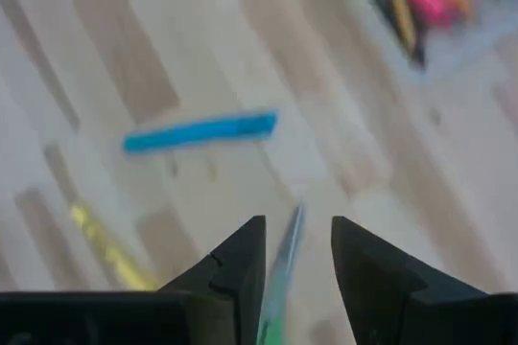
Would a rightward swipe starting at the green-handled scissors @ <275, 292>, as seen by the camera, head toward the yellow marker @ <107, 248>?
no

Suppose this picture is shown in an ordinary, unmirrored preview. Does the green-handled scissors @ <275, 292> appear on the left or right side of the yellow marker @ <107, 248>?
right

